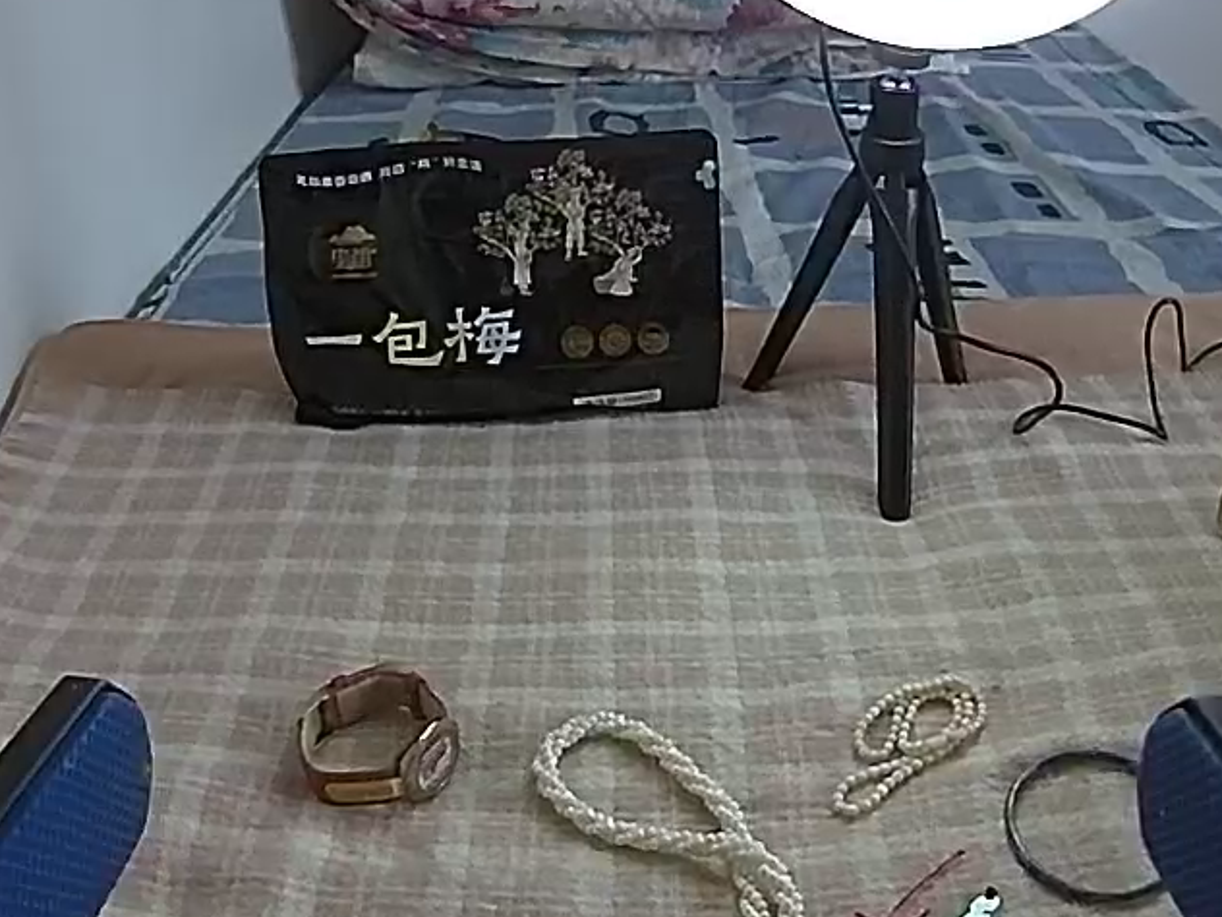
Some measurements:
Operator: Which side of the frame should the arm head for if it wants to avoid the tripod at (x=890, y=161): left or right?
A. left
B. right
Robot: A.
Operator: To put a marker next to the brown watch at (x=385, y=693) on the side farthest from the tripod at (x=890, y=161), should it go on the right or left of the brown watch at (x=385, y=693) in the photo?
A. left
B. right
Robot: A.
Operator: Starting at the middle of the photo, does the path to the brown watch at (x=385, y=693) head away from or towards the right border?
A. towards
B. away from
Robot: B.
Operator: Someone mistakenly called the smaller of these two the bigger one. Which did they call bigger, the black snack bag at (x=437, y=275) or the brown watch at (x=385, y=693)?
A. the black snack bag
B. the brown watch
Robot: B.
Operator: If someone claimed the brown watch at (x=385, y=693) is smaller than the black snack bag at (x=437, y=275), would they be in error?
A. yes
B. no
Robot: B.
